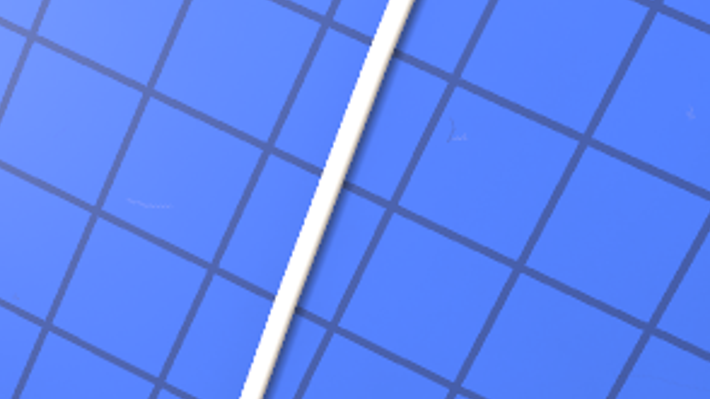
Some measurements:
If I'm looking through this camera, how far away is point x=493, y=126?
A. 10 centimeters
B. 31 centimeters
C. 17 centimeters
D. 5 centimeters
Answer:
C. 17 centimeters
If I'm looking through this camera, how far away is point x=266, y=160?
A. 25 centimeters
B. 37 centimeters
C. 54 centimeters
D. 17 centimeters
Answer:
D. 17 centimeters
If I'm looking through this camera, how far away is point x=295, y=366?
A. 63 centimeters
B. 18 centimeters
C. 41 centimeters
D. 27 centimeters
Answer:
B. 18 centimeters
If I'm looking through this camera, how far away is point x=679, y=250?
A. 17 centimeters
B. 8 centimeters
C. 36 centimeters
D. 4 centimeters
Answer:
A. 17 centimeters
